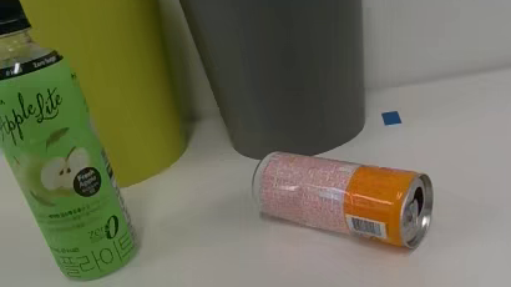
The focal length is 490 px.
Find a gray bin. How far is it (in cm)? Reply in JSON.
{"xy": [279, 26], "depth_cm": 43.7}
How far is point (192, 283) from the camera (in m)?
0.351
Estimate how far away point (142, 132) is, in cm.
50.5
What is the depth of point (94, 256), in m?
0.366
